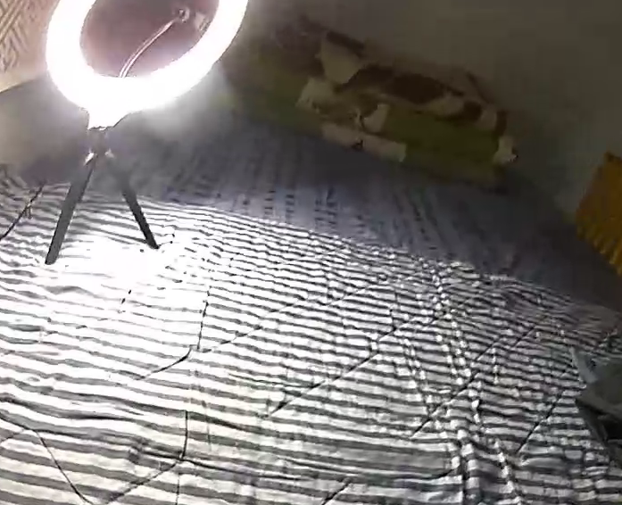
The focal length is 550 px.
> Distance of the striped quilt @ (172,419) from camera < 3.2ft? Answer yes or no.
yes
> Which is the far one, the spot at pixel (158,250) or the spot at pixel (131,439)?
spot at pixel (158,250)
> distance from camera to the spot at pixel (256,12), in feet? Number only.
6.4
> the depth at the spot at pixel (415,4), in feet? Number only.
6.4
> Measured from the camera, is the spot at pixel (468,376) farther than the spot at pixel (590,128)? Answer yes or no.
no
> Tell me the distance between the striped quilt @ (172,419) and the spot at pixel (468,376). Measure in feet. Number only.
1.3
